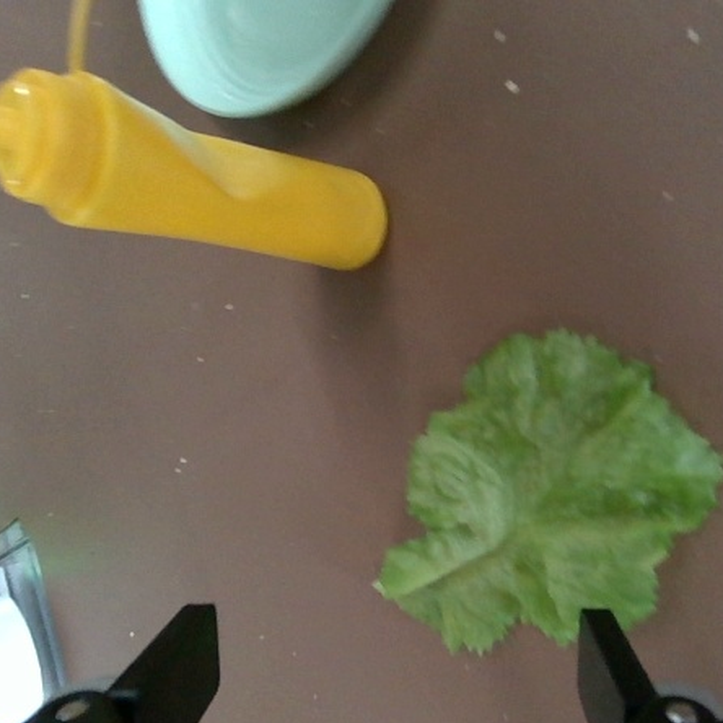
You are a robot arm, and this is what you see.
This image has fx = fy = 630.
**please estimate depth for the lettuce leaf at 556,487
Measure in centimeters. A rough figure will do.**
25 cm

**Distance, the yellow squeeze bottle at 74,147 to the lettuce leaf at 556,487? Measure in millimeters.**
200 mm

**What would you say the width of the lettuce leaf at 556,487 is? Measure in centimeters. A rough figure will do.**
10 cm

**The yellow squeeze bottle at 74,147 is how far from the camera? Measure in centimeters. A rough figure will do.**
18 cm

